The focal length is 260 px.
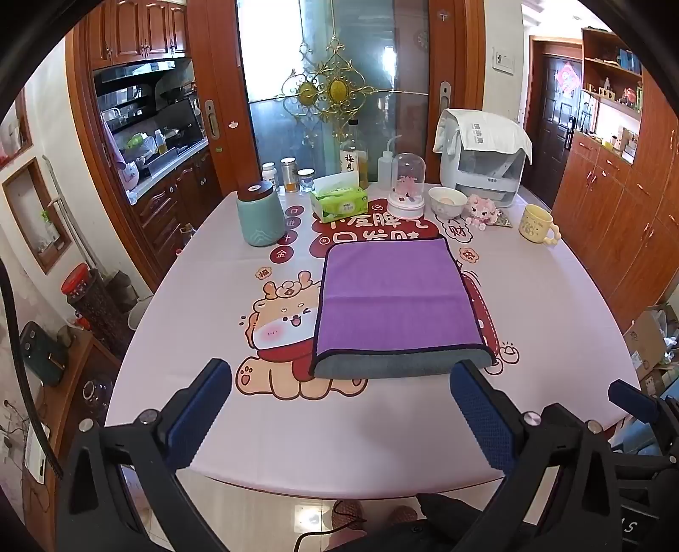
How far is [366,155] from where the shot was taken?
75.4cm

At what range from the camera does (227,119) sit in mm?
715

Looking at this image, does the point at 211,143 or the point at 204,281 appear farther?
the point at 211,143

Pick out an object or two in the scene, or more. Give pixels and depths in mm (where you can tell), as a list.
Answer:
- glass dome (406, 187)
- pink plush toy (482, 210): 607 mm
- green tissue box (340, 202): 646 mm
- purple towel (395, 293): 485 mm
- teal canister (260, 215): 559 mm
- bowl (447, 202): 666 mm

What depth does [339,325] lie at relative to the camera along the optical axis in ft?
1.45

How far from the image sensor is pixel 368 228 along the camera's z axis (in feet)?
2.14

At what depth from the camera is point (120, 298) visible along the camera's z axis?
3.940 ft

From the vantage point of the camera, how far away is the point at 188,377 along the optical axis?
1.246 ft

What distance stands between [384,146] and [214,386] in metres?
0.91

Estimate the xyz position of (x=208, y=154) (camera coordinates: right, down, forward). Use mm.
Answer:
(-1100, -1129, 1816)

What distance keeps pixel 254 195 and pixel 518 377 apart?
0.64 metres

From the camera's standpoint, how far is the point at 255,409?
346 mm

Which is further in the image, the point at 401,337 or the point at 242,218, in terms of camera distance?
the point at 242,218

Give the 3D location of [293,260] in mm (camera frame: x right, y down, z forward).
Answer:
(-98, -60, 576)

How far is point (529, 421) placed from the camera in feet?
0.20

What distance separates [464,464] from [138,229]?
160.9 centimetres

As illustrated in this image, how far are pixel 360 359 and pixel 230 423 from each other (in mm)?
222

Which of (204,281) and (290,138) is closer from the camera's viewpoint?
(204,281)
